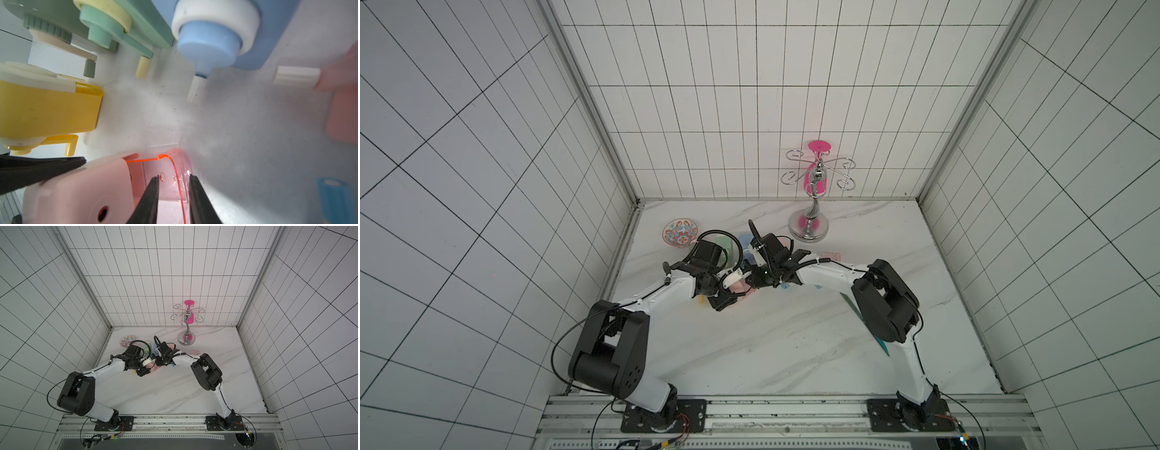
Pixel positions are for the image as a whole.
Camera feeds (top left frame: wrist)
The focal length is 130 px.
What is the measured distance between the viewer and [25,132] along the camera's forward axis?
0.118 meters

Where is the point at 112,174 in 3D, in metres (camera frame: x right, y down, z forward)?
(-0.044, 0.042, 0.091)

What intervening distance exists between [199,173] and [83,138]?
0.176m

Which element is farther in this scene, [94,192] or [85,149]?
[85,149]

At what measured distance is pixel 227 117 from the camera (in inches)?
4.13

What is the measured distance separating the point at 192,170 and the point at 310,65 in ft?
0.371

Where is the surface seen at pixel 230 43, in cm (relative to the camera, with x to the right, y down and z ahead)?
(2.1, -2.4, 4.7)

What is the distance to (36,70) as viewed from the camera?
117 mm

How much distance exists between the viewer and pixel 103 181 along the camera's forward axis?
84 millimetres

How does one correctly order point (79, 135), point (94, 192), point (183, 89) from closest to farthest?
point (94, 192) < point (183, 89) < point (79, 135)

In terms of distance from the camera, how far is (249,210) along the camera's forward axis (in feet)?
0.316

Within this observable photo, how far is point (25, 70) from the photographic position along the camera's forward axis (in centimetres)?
11.0

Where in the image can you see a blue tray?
(335, 197)

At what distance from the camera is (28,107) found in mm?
113

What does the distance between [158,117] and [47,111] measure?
11.0cm

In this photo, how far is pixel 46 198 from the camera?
0.236 ft

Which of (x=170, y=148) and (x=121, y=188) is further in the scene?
(x=170, y=148)

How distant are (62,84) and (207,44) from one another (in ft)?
0.494
